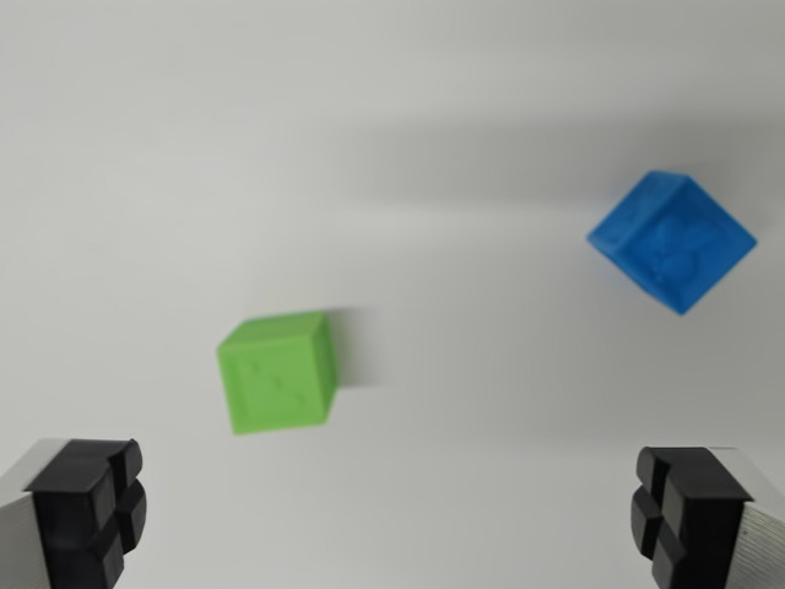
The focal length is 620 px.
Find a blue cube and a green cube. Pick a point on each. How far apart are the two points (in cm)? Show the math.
Blue cube: at (669, 233), depth ≈ 33.0 cm
Green cube: at (276, 361), depth ≈ 35.0 cm
Gap in the image plane ≈ 22.3 cm
Depth gap = 35.0 - 33.0 = 2.0 cm
Total distance = √(gap in the image plane² + depth gap²) = √(22.3² + 2.0²) = 22.4 cm
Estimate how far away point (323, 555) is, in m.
0.436
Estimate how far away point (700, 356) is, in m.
0.396
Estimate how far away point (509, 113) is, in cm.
36.7
